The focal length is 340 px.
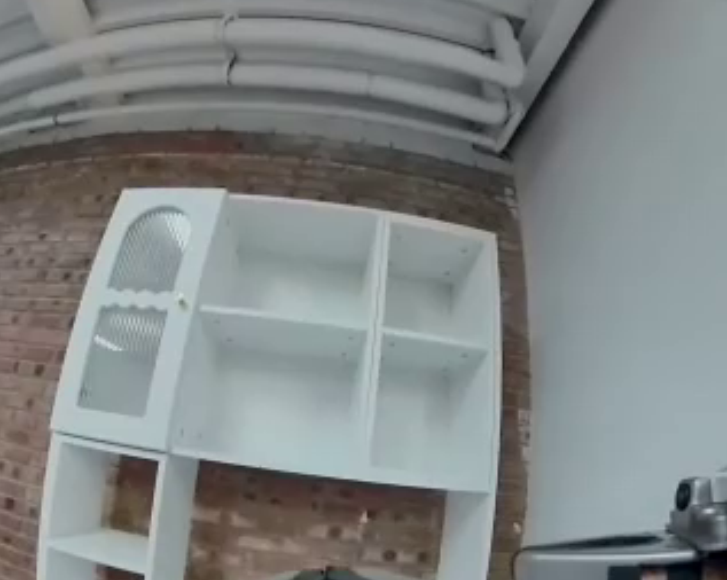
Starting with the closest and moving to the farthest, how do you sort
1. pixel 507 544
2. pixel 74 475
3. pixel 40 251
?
pixel 74 475 < pixel 507 544 < pixel 40 251

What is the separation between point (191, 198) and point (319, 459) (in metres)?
0.774

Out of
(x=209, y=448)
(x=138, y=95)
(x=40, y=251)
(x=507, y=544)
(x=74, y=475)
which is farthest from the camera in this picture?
(x=138, y=95)

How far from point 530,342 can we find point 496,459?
0.623 metres

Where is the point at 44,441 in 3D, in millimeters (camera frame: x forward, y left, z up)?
(768, 1035, -428)

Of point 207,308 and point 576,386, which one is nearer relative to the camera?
point 207,308

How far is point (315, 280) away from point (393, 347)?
36.5cm

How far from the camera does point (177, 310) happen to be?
2.317 ft

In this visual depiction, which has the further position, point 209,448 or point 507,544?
point 507,544

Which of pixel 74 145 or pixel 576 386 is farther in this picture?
pixel 74 145

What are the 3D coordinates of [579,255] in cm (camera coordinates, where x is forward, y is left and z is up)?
(104.6, -67.2, 13.4)

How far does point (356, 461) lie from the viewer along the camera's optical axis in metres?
0.638

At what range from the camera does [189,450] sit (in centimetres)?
59.1

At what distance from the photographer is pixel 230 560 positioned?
720mm

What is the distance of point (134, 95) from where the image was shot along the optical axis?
1319mm

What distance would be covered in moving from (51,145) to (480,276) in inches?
78.50

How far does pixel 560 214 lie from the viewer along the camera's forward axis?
3.861 ft

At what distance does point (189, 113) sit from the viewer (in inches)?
55.24

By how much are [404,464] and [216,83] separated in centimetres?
145.5

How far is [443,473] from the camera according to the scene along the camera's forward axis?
85.5 cm

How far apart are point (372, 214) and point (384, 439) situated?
1.969 feet

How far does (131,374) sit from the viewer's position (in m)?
0.637

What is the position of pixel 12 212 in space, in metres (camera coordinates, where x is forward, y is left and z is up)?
(1.143, 1.522, 0.468)
